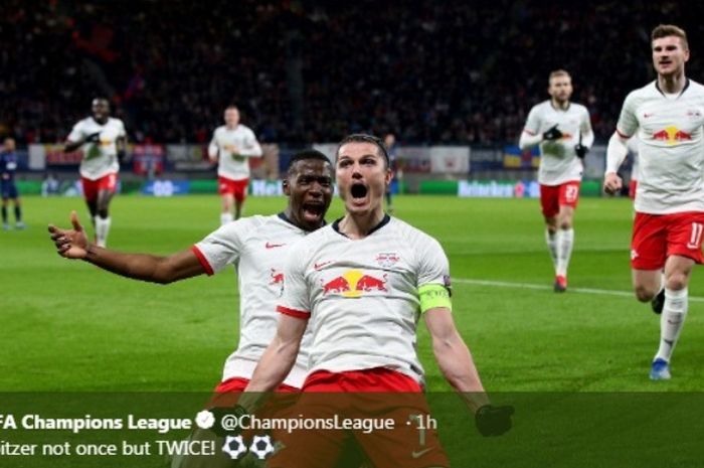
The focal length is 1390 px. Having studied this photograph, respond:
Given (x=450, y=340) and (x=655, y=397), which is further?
(x=655, y=397)

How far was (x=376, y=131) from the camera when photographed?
5891 cm

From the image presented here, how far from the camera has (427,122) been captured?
59250 mm

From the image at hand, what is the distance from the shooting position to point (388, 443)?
217 inches

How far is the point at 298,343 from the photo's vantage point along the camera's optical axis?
592 cm

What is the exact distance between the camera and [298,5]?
6375cm

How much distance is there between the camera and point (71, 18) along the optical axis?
62.7 m

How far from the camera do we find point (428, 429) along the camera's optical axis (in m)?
5.55

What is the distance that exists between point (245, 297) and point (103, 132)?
1874 centimetres

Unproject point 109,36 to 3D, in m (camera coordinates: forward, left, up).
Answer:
(62.41, 10.90, 8.85)

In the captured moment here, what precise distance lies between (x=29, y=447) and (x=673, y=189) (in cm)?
586

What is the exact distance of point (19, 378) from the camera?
423 inches

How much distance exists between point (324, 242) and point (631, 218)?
98.1ft

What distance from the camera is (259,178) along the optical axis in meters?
54.4

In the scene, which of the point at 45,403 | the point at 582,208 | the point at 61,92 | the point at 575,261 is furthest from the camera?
the point at 61,92

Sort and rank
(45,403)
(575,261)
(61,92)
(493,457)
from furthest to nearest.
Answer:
1. (61,92)
2. (575,261)
3. (45,403)
4. (493,457)

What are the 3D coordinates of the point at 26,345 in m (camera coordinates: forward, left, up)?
(12.73, 2.98, -1.02)

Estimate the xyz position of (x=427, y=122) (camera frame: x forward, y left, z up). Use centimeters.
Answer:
(5925, -323, 476)

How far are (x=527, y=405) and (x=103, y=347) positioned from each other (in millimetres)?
4608

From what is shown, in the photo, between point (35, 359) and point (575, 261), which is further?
point (575, 261)

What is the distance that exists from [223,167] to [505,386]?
18.2 m

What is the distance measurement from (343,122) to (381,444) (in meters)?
54.4

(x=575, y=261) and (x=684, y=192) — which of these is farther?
(x=575, y=261)
